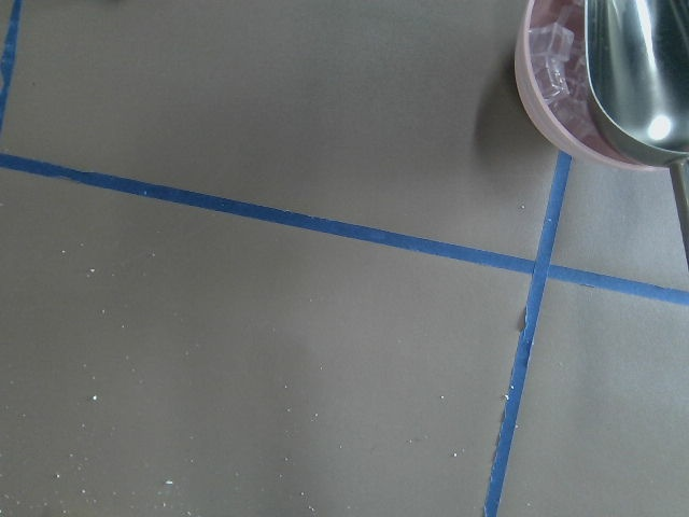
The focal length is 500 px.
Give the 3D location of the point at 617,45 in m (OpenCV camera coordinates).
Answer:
(0.154, -0.119, 0.281)

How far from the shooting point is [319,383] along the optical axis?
0.357 metres

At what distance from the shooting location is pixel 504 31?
356 millimetres

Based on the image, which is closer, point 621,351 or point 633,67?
point 633,67

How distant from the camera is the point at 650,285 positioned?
0.361 m

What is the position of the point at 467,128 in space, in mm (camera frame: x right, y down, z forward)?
(87, -92, 357)

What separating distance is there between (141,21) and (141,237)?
15.3 cm

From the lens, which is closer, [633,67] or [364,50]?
[633,67]

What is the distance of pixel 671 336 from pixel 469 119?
8.51 inches

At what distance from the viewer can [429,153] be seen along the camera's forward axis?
0.356 m

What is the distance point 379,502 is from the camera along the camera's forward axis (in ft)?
1.179

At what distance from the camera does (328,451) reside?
1.175 feet

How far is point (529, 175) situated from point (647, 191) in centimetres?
8.8

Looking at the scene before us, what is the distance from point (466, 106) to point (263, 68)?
0.147 metres

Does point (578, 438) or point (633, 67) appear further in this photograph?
point (578, 438)

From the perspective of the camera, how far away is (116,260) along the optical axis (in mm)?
353

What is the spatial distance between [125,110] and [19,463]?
26.2cm

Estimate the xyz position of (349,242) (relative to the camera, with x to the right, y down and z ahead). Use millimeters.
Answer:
(2, -10, 356)

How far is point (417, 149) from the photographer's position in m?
0.356

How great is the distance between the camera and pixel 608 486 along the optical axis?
1.190 feet

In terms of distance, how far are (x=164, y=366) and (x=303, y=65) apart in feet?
0.775
